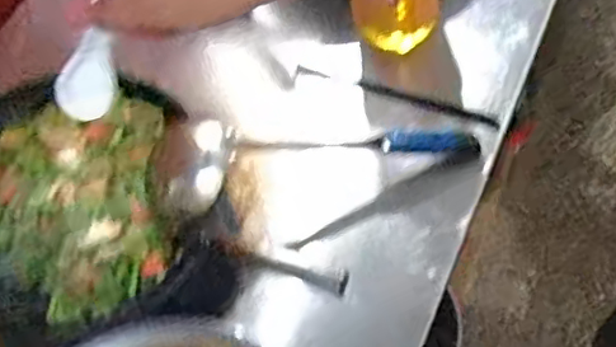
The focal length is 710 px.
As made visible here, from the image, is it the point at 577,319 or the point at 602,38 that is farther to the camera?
the point at 602,38

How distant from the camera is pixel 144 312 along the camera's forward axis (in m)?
0.785

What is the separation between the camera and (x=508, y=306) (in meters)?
1.513

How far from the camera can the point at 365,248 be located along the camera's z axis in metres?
0.812

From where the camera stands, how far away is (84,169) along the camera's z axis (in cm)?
81.3

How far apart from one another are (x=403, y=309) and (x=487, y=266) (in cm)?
83.4

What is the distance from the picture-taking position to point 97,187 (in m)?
0.807

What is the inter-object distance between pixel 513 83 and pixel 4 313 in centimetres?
64.4

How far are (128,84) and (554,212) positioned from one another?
112.2 centimetres

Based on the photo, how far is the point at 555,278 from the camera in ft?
5.024

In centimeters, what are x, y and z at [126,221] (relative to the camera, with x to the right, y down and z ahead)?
(-18.9, 5.2, 78.4)

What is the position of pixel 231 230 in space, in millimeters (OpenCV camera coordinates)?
(-80, 62, 786)

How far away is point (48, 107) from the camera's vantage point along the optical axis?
2.885 feet

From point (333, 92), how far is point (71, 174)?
13.40 inches

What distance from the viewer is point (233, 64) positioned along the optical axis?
91.0cm

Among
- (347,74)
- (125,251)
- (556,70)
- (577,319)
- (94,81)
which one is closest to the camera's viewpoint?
(94,81)

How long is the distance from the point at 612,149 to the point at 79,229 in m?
1.360

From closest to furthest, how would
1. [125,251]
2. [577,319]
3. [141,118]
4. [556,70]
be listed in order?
[125,251]
[141,118]
[577,319]
[556,70]

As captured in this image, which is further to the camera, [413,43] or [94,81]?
[413,43]

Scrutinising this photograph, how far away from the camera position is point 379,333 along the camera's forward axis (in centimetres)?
77.2

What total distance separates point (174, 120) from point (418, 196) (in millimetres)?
309

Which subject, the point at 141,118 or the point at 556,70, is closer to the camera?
the point at 141,118

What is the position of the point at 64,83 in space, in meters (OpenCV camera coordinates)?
(-0.186, -0.069, 0.583)
